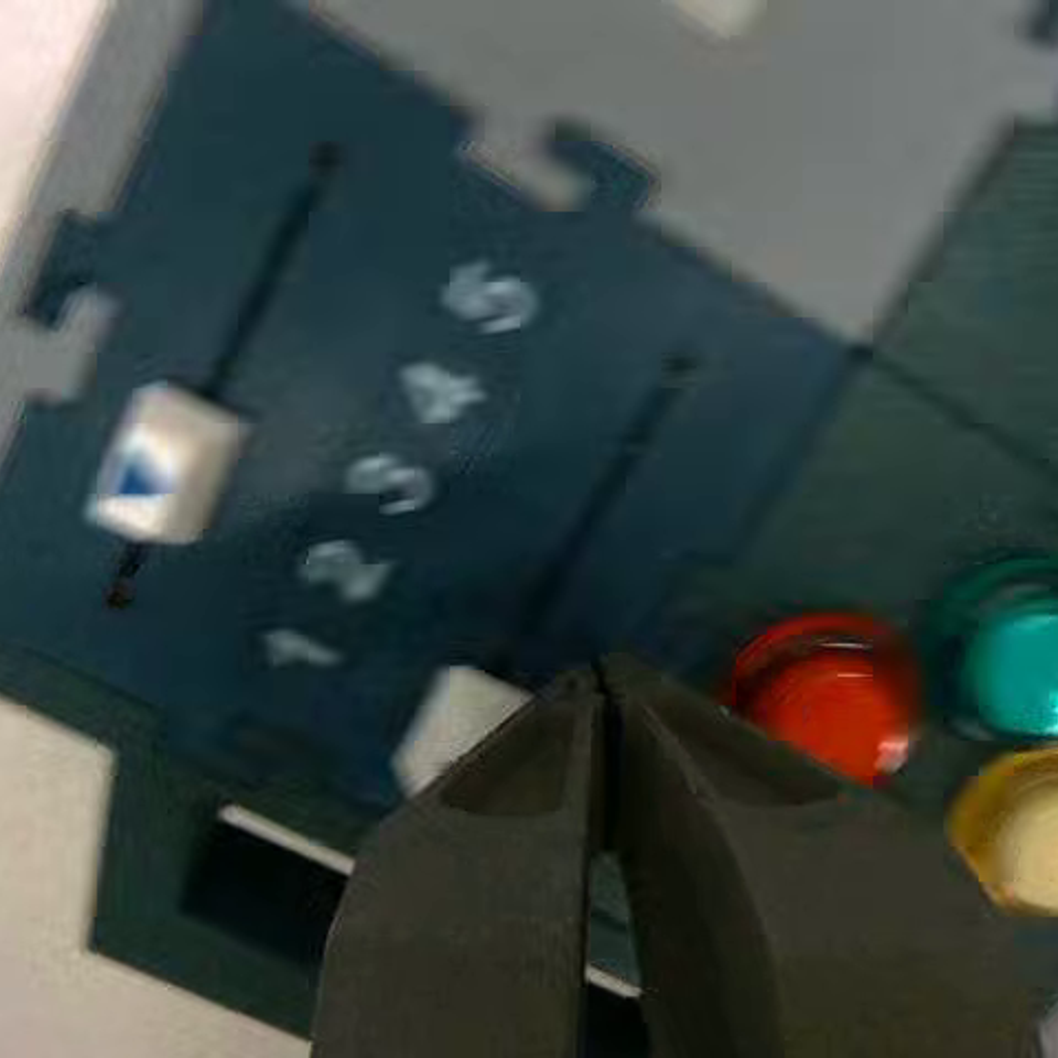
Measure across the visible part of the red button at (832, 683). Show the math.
Actual size ≈ 2.8 cm
Edge pixels: (753, 640), (911, 726)
Size in pixels = √((911 - 753)² + (726 - 640)²) = 180 px
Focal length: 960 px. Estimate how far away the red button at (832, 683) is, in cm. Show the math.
Depth = focal length × actual size / size in pixels = 960 × 2.8 / 180 = 14.9 cm
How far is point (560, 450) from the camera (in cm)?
13.9
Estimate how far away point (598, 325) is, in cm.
13.5
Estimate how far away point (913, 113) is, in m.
0.129
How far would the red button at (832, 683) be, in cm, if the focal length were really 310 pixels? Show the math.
Depth = focal length × actual size / size in pixels = 310 × 2.8 / 180 = 4.8 cm
